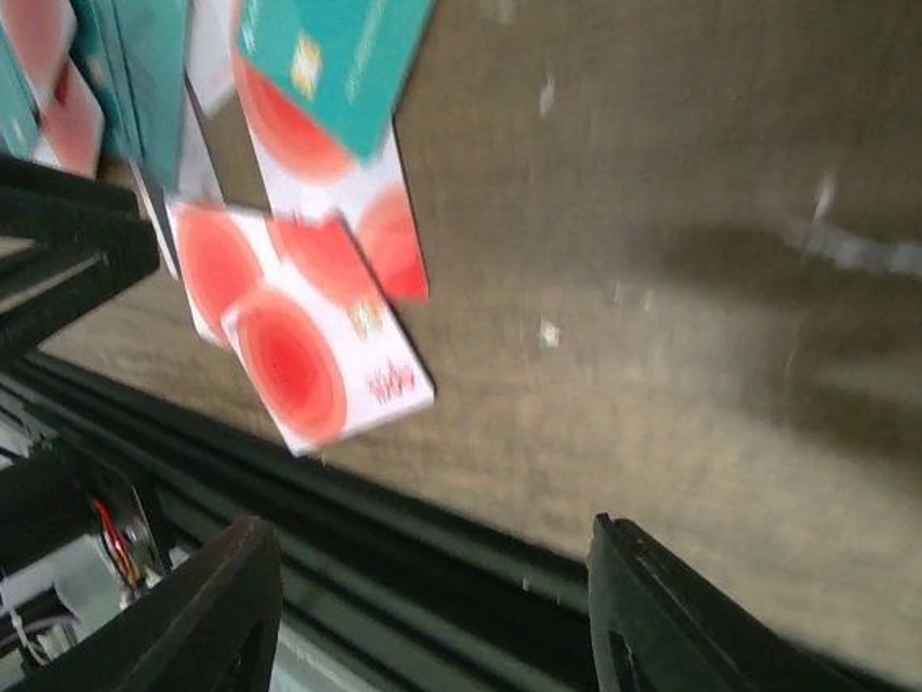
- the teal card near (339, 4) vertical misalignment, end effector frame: 7.7 centimeters up.
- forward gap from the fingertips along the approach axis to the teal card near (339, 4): 8.2 centimeters.
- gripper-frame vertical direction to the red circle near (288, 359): Down.
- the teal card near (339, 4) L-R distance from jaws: 2.1 centimeters left.
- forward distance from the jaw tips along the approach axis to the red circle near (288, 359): 10.8 centimeters.
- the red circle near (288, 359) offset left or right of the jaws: 4.7 centimeters left.
